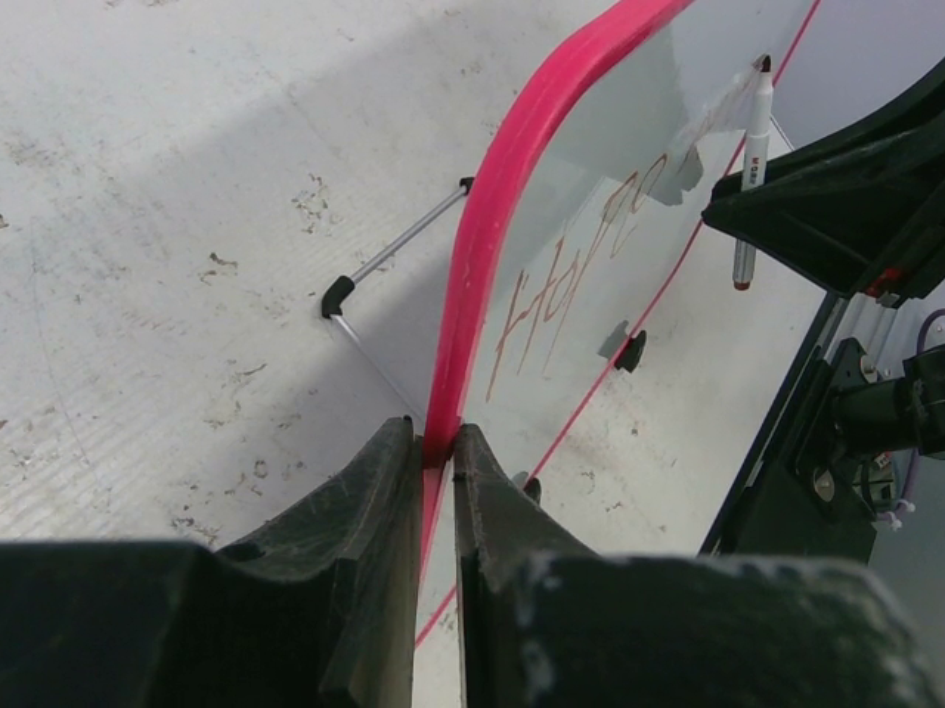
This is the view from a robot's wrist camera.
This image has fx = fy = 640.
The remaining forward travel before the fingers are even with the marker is 18.1 cm.
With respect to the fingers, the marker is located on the right.
